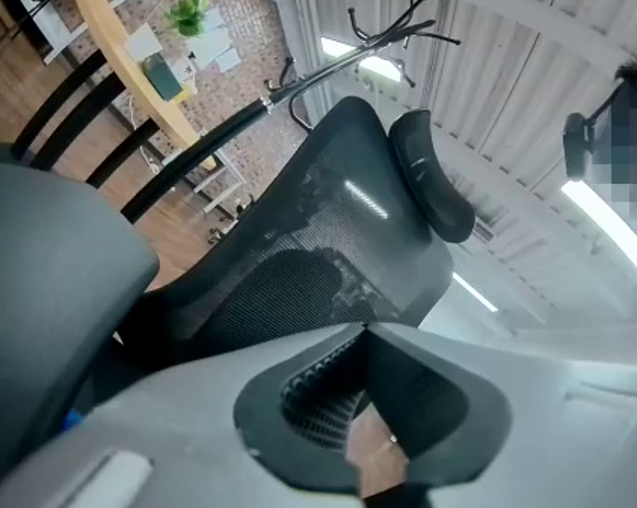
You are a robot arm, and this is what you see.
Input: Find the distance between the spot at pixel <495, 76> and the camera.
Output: 1.16 m from the camera.
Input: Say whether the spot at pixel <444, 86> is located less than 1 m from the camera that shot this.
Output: No
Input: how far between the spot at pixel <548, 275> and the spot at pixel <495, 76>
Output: About 2.73 m, straight-line.
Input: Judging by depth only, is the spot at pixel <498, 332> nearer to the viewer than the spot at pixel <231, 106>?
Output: No
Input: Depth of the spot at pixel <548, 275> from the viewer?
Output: Approximately 2.23 m.
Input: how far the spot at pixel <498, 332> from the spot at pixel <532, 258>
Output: Estimated: 1.87 m.
